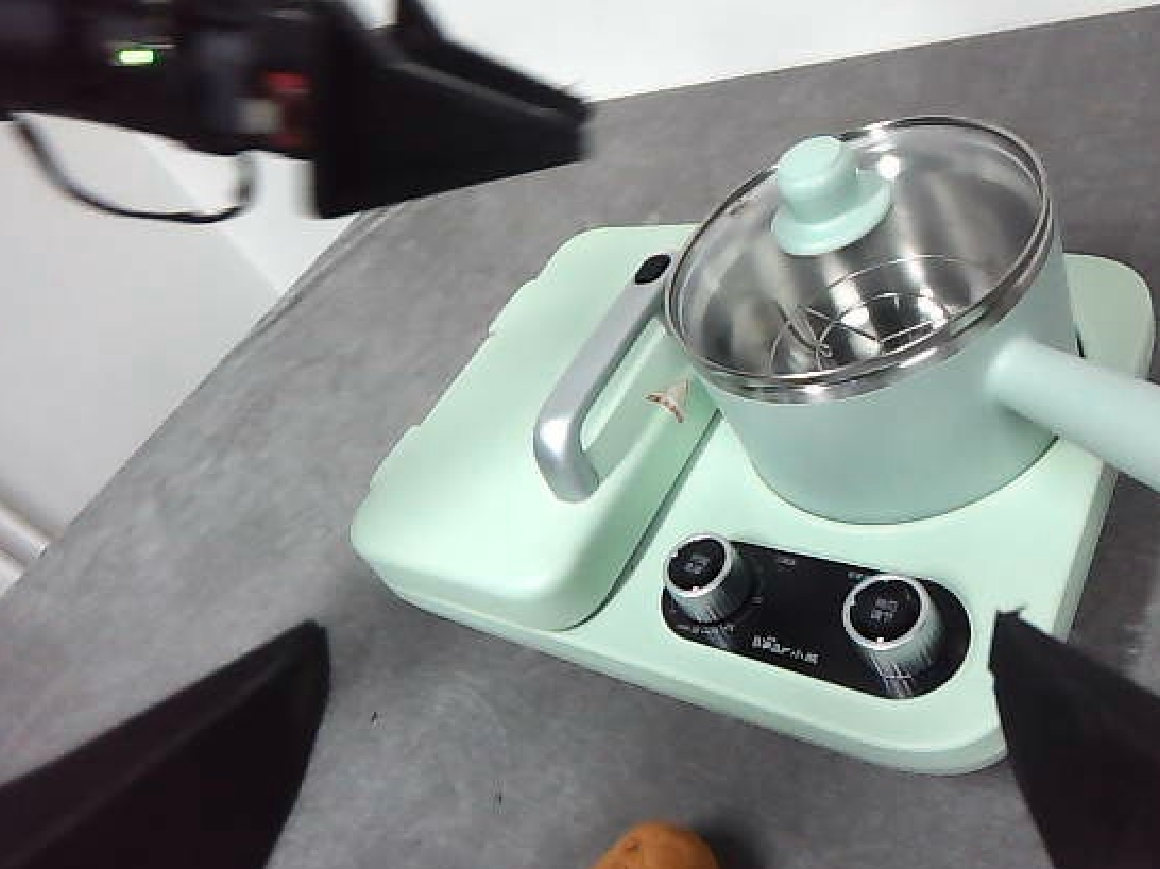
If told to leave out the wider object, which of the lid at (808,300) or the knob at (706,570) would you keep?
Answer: The knob.
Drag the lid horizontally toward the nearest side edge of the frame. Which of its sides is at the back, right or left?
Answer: Left.
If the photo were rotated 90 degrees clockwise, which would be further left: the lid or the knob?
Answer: The knob.
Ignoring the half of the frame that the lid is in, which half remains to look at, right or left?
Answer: Left.
